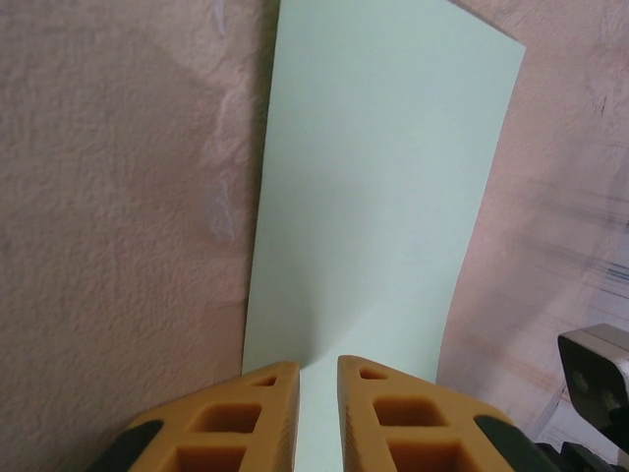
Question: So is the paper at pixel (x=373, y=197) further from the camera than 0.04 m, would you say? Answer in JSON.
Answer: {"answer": true}

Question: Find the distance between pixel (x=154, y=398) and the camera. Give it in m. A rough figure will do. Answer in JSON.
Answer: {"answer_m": 0.07}

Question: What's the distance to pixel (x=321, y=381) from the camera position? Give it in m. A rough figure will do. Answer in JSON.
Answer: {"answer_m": 0.10}

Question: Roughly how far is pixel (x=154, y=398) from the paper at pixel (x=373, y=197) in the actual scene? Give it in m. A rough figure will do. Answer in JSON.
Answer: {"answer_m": 0.06}

